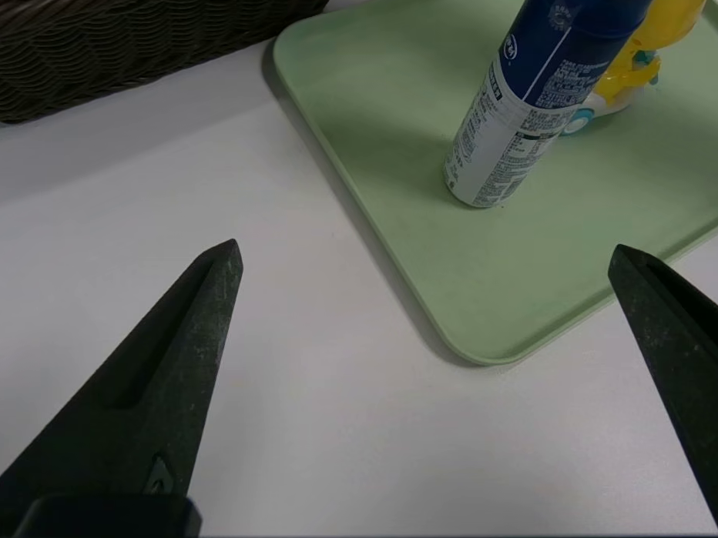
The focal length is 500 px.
camera distance difference pixel (x=289, y=118) vs pixel (x=293, y=436) (centimetres) ... 7.4
pixel (x=494, y=154) distance from lens (centimetres) ... 26.5
pixel (x=564, y=435) distance from viewpoint (centimetres) ... 27.2
distance camera to pixel (x=191, y=222) (centimetres) ... 29.6
dist pixel (x=564, y=435) to pixel (x=293, y=436) (centimetres) ... 15.0
